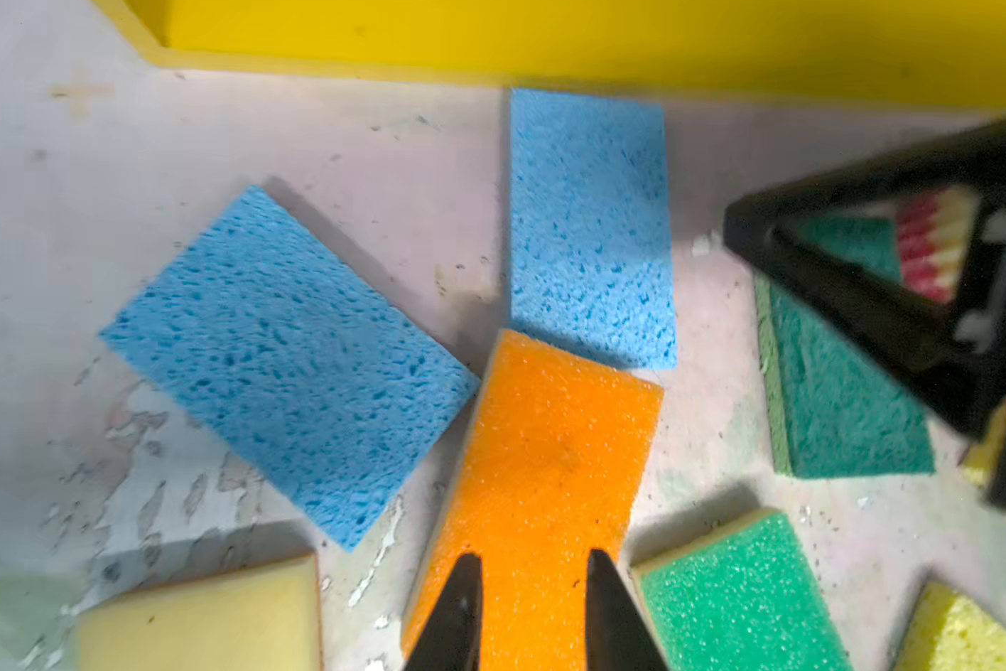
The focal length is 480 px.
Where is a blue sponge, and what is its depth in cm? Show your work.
Location: (256, 332)
Opposite edges: (175, 259), (414, 466)
Apparent span = √((414 − 175)² + (466 − 259)²) = 316 px
Real span ≈ 11.9 cm
Depth = focal length × real span / apparent span = 480 × 11.9 / 316 = 18.1 cm
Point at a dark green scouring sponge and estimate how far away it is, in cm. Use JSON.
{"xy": [847, 423], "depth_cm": 21.7}
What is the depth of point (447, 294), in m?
0.217
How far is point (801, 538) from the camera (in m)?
0.223
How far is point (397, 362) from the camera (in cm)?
19.4
